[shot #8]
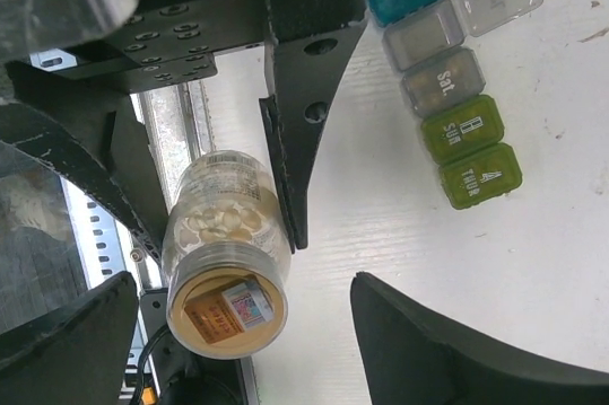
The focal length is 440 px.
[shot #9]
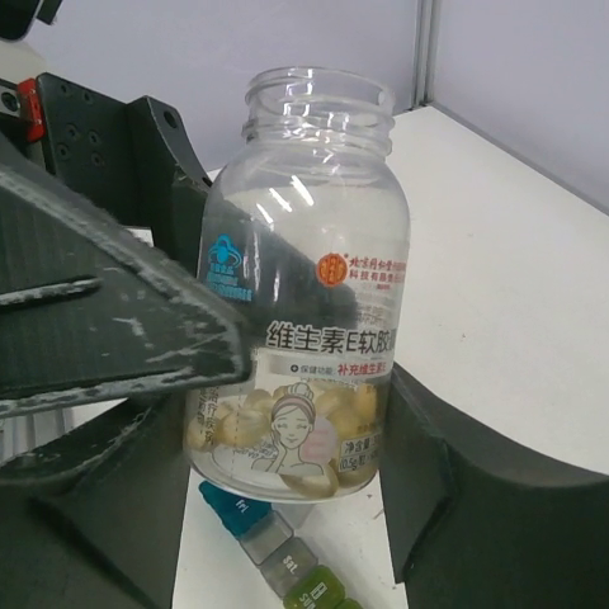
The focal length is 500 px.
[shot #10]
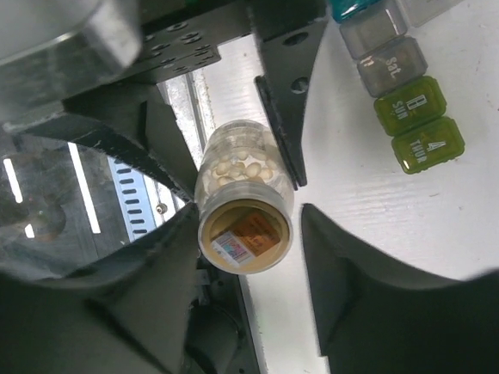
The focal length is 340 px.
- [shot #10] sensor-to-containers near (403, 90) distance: 21.9 centimetres
